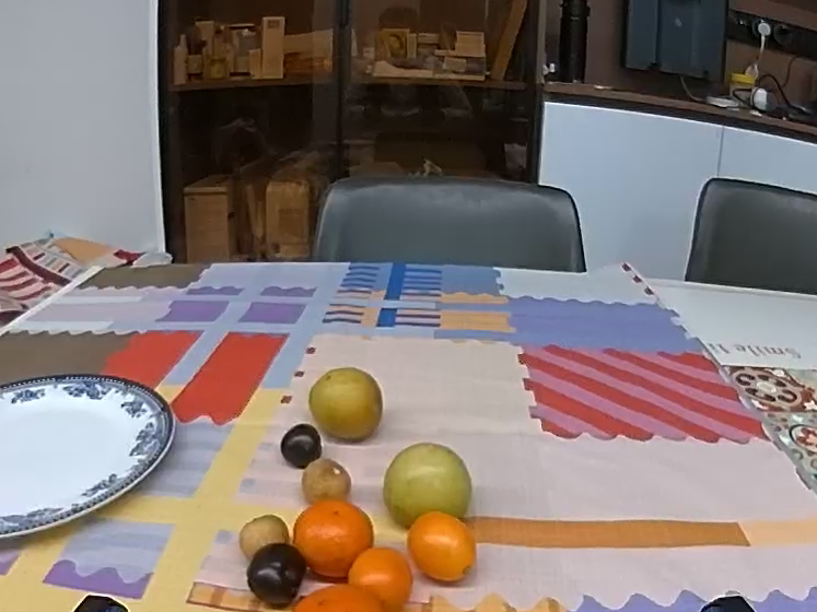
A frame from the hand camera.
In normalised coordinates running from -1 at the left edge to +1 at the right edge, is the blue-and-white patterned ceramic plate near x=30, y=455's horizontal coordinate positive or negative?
negative
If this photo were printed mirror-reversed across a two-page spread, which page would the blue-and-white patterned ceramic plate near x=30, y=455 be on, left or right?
right
